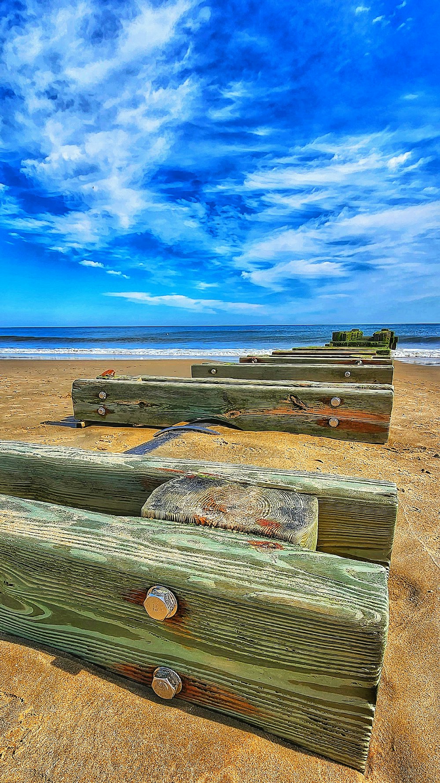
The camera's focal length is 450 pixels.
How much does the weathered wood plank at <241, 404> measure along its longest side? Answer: 188.0 centimetres
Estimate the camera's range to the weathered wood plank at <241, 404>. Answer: 269.7 centimetres
